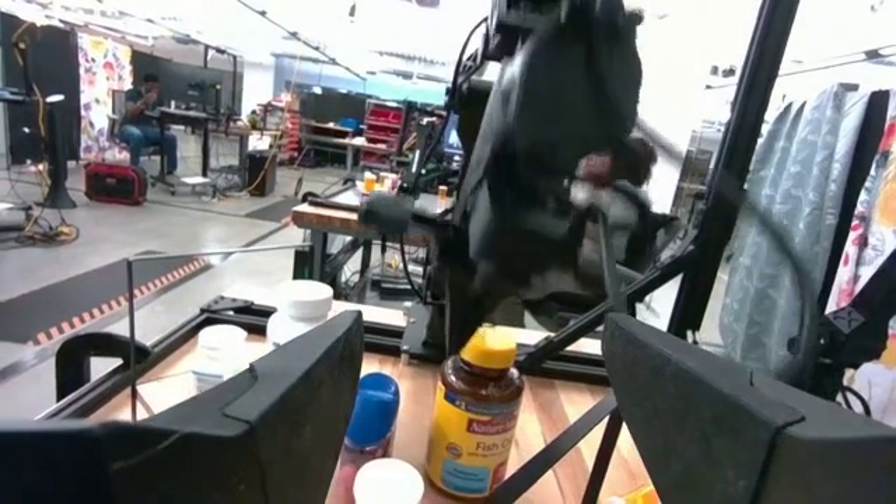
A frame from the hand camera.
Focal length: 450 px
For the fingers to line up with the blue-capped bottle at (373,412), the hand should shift 2.9 inches left.
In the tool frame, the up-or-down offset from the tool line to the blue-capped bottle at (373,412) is 7.3 inches down.
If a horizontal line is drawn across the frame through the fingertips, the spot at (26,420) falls below it.
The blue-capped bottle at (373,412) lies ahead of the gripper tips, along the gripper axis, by 7.9 inches.
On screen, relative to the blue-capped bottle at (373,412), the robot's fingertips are higher.
